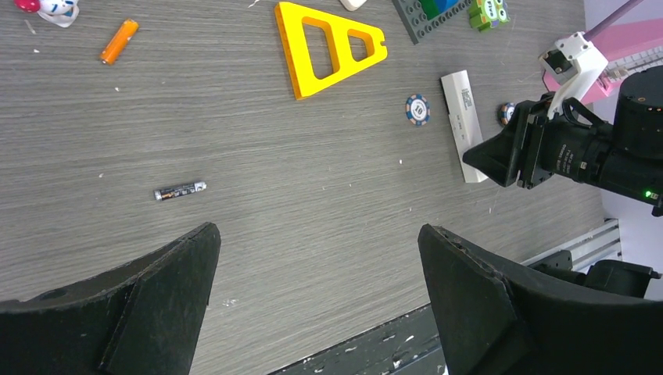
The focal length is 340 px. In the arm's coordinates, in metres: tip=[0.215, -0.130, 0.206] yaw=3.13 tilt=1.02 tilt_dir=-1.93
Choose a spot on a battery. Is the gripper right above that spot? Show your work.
Battery: pixel (180, 191)
Spot straight below the gripper: (227, 217)
Offset right in the picture ≈ -0.042 m
Offset up in the picture ≈ 0.024 m
Picture right, in the arm's axes = (cos(yaw), sin(yaw)) = (cos(3.13), sin(3.13)) = (-1.000, 0.012)
Picture up, in the arm's axes = (-sin(yaw), cos(yaw)) = (-0.012, -1.000)
Move = offset right × picture right + offset up × picture up = -0.042 × (-1.000, 0.012) + 0.024 × (-0.012, -1.000) = (0.042, -0.025) m
Goal = tip + move = (0.215, -0.130) + (0.042, -0.025) = (0.257, -0.155) m
Length of the move = √(0.042² + (-0.025)²) = 0.049 m
Lined up (within 0.02 m)? 0.049 ≥ 0.02, so no
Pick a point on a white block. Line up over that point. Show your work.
White block: pixel (456, 89)
Spot straight below the gripper: (227, 217)
Offset right in the picture ≈ 0.285 m
Offset up in the picture ≈ 0.164 m
Picture right, in the arm's axes = (cos(yaw), sin(yaw)) = (cos(3.13), sin(3.13)) = (-1.000, 0.012)
Picture up, in the arm's axes = (-sin(yaw), cos(yaw)) = (-0.012, -1.000)
Move = offset right × picture right + offset up × picture up = 0.285 × (-1.000, 0.012) + 0.164 × (-0.012, -1.000) = (-0.287, -0.161) m
Goal = tip + move = (0.215, -0.130) + (-0.287, -0.161) = (-0.072, -0.291) m
Length of the move = √((-0.287)² + (-0.161)²) = 0.329 m
Already lined up (within 0.02 m)? 0.329 ≥ 0.02, so no
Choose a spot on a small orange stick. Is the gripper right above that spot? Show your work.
Small orange stick: pixel (127, 30)
Spot straight below the gripper: (227, 217)
Offset right in the picture ≈ -0.087 m
Offset up in the picture ≈ 0.155 m
Picture right, in the arm's axes = (cos(yaw), sin(yaw)) = (cos(3.13), sin(3.13)) = (-1.000, 0.012)
Picture up, in the arm's axes = (-sin(yaw), cos(yaw)) = (-0.012, -1.000)
Move = offset right × picture right + offset up × picture up = -0.087 × (-1.000, 0.012) + 0.155 × (-0.012, -1.000) = (0.085, -0.156) m
Goal = tip + move = (0.215, -0.130) + (0.085, -0.156) = (0.300, -0.286) m
Length of the move = √(0.085² + (-0.156)²) = 0.178 m
Lined up (within 0.02 m)? 0.178 ≥ 0.02, so no
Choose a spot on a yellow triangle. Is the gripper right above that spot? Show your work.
Yellow triangle: pixel (339, 29)
Spot straight below the gripper: (227, 217)
Offset right in the picture ≈ 0.111 m
Offset up in the picture ≈ 0.203 m
Picture right, in the arm's axes = (cos(yaw), sin(yaw)) = (cos(3.13), sin(3.13)) = (-1.000, 0.012)
Picture up, in the arm's axes = (-sin(yaw), cos(yaw)) = (-0.012, -1.000)
Move = offset right × picture right + offset up × picture up = 0.111 × (-1.000, 0.012) + 0.203 × (-0.012, -1.000) = (-0.113, -0.202) m
Goal = tip + move = (0.215, -0.130) + (-0.113, -0.202) = (0.102, -0.332) m
Length of the move = √((-0.113)² + (-0.202)²) = 0.231 m
Lined up (within 0.02 m)? 0.231 ≥ 0.02, so no
